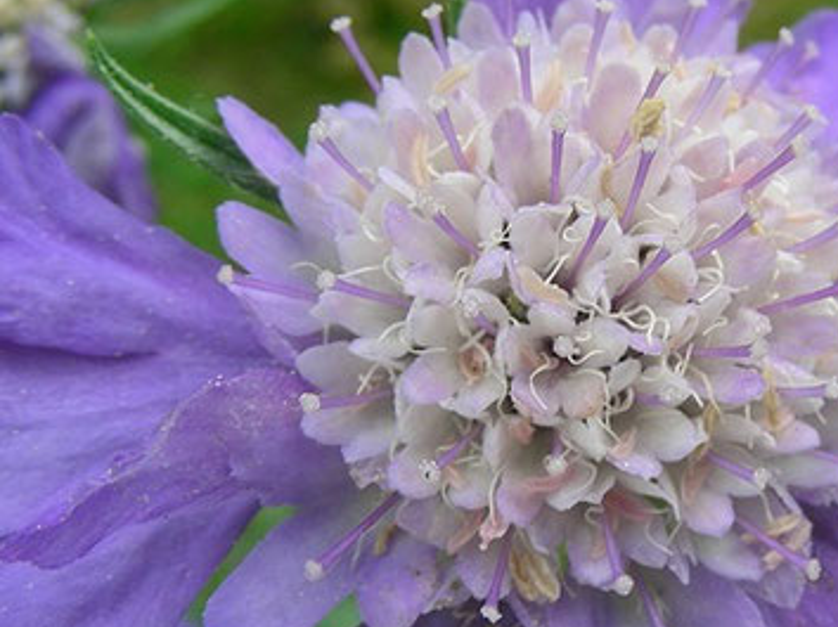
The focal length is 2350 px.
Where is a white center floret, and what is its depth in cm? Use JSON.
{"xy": [585, 308], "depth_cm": 9.6}
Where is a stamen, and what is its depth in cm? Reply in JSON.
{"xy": [263, 285], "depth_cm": 9.6}
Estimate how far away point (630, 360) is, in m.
0.095
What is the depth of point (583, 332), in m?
0.095
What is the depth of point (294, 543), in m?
0.096
